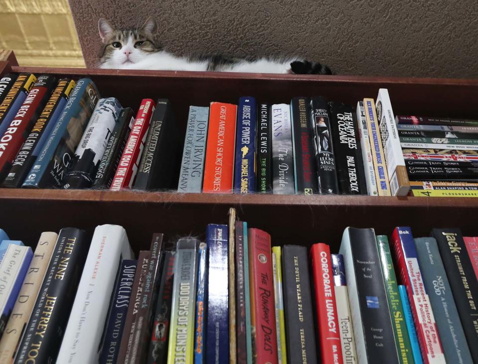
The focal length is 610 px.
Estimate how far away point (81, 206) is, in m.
1.24
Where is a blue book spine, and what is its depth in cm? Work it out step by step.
Location: (246, 146)
Edges: (244, 192), (247, 96)
Apparent size = √((247 − 244)² + (192 − 96)²) = 96 px
True size ≈ 20.8 cm
Distance from the camera = focal length × true size / apparent size = 610 × 20.8 / 96 = 132.2 cm
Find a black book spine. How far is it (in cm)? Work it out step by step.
Location: (323, 147)
Edges: (317, 96), (329, 193)
Apparent size = √((329 − 317)² + (193 − 96)²) = 98 px
True size ≈ 21.2 cm
Distance from the camera = focal length × true size / apparent size = 610 × 21.2 / 98 = 132.0 cm
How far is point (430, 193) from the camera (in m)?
1.28
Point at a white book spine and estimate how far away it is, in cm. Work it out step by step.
Location: (366, 151)
Edges: (359, 101), (373, 194)
Apparent size = √((373 − 359)² + (194 − 101)²) = 94 px
True size ≈ 20.4 cm
Distance from the camera = focal length × true size / apparent size = 610 × 20.4 / 94 = 132.4 cm
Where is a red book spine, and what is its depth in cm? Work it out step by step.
Location: (133, 147)
Edges: (119, 190), (150, 98)
Apparent size = √((150 − 119)² + (190 − 98)²) = 97 px
True size ≈ 20.8 cm
Distance from the camera = focal length × true size / apparent size = 610 × 20.8 / 97 = 130.8 cm
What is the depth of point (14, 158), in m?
1.27
